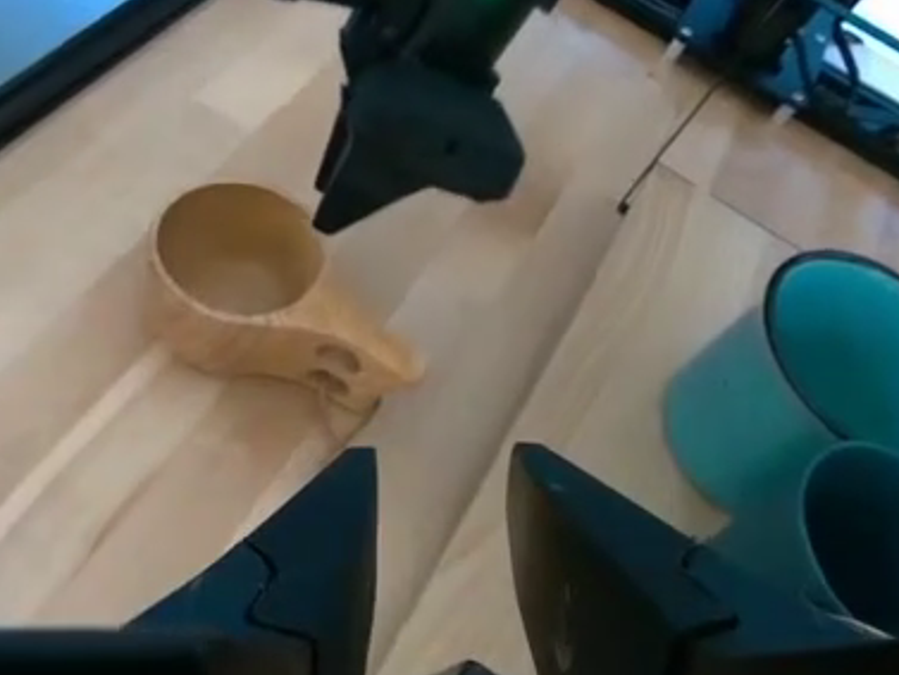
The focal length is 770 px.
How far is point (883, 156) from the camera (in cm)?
66.0
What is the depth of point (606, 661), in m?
0.071
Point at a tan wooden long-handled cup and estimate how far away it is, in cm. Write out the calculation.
Pixel: (215, 258)
Edge pixels: (174, 201), (327, 396)
Apparent span = √((327 - 174)² + (396 - 201)²) = 248 px
True span ≈ 12.8 cm
Distance from the camera = focal length · true span / apparent span = 770 · 12.8 / 248 = 39.7 cm
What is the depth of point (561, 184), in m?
0.551
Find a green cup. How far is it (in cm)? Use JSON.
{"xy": [862, 537], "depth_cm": 30.9}
